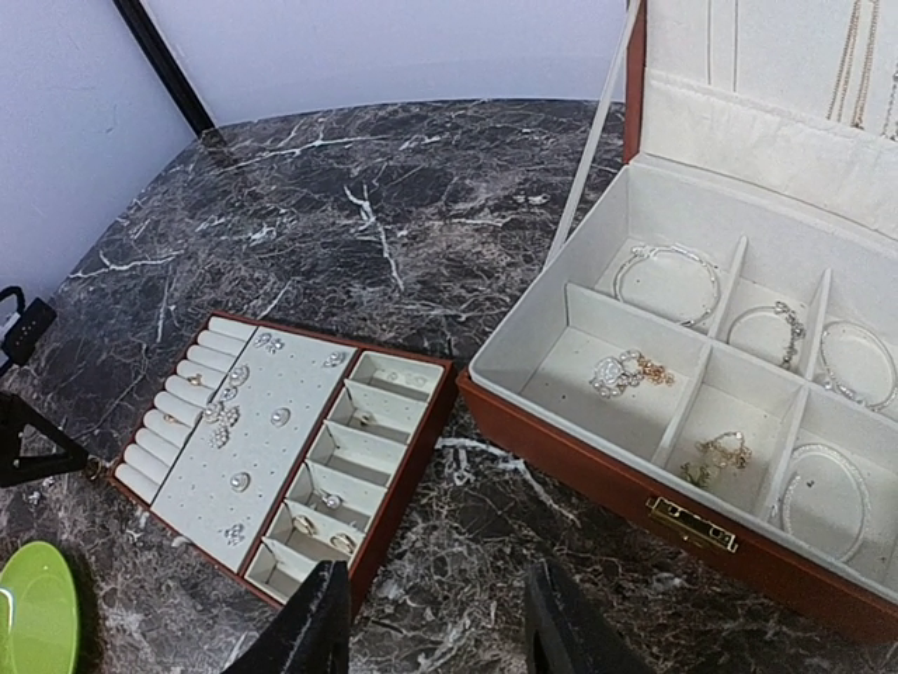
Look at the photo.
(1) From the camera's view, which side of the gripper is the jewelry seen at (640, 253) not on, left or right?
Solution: left
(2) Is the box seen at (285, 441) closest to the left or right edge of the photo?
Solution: left
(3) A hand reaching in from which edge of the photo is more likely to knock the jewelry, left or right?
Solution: right
